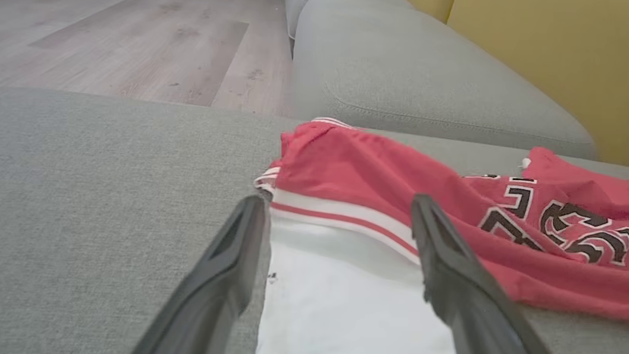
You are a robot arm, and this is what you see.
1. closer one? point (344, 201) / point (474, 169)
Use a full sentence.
Looking at point (344, 201) and point (474, 169), what sits nearer the lens is point (344, 201).
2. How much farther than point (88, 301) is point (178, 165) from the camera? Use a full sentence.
Point (178, 165) is more remote from the camera than point (88, 301) by 10.5 cm.
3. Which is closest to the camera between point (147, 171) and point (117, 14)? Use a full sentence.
When point (147, 171) and point (117, 14) are compared by distance to the camera, the closer is point (147, 171).
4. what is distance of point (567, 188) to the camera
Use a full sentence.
The camera is separated from point (567, 188) by 29.4 cm.
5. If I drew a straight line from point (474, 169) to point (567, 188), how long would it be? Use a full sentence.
The Euclidean distance from point (474, 169) to point (567, 188) measures 8.9 cm.
